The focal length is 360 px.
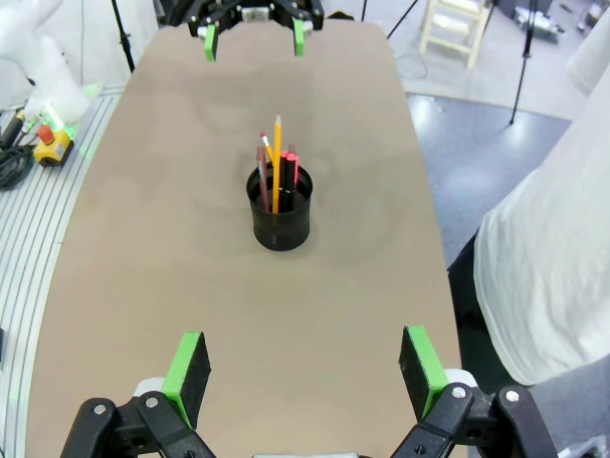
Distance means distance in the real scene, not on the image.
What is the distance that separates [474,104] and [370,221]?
2.107 metres

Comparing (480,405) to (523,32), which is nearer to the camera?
(480,405)

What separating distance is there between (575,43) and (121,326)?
195.47 inches

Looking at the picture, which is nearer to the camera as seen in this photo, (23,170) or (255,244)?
(255,244)

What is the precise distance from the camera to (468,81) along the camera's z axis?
90.73 inches

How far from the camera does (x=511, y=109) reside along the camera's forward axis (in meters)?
2.188

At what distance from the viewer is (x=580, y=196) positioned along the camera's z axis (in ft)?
1.202

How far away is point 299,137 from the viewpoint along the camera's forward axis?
2.054 feet

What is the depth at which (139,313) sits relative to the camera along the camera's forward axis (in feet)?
1.498

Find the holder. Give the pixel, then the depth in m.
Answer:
(277, 225), 0.463 m

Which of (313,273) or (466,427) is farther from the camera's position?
(313,273)

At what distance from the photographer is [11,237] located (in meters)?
0.652

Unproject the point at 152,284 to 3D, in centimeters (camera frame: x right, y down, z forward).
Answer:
(-21.5, 7.8, 47.9)

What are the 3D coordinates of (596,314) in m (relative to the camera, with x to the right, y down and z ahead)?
(0.380, 0.109, 0.358)

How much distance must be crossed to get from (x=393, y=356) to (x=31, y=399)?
515 millimetres

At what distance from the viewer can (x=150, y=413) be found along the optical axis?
0.311 ft

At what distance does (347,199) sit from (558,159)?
326 mm

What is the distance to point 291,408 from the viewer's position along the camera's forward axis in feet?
1.326
